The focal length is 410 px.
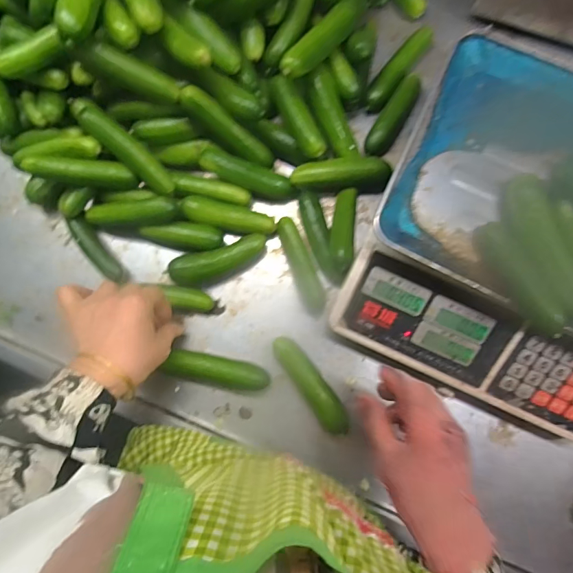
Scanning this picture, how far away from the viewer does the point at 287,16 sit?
45.4 centimetres

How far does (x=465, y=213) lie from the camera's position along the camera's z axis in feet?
1.321

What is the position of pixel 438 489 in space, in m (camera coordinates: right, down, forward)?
(0.118, 0.158, 0.318)

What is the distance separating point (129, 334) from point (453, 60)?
1.345 feet

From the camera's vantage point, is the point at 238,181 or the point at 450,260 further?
the point at 238,181

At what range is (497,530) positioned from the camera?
1.463 ft

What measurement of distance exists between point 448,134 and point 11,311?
21.40 inches

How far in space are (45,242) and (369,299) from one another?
41.0 centimetres

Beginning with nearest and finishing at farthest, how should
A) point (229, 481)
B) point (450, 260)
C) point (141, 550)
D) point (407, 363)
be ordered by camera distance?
1. point (141, 550)
2. point (229, 481)
3. point (450, 260)
4. point (407, 363)

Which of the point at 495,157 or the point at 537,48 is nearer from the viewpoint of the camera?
the point at 495,157

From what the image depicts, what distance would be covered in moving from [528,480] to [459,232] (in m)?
0.298

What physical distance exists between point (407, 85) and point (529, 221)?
24.4 cm

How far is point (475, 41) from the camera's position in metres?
0.402

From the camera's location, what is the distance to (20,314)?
50.7 centimetres

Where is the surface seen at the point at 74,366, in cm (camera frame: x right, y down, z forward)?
(-18.9, 7.1, 36.4)

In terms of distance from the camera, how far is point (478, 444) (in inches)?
18.36

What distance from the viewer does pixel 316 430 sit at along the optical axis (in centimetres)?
47.6

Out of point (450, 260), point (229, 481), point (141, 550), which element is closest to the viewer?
point (141, 550)

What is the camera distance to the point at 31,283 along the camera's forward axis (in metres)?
0.514

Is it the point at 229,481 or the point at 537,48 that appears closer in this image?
the point at 229,481

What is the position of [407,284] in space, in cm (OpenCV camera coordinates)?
(12.6, -0.2, 42.6)

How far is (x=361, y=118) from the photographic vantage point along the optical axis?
1.714 feet

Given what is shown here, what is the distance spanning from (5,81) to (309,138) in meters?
0.349
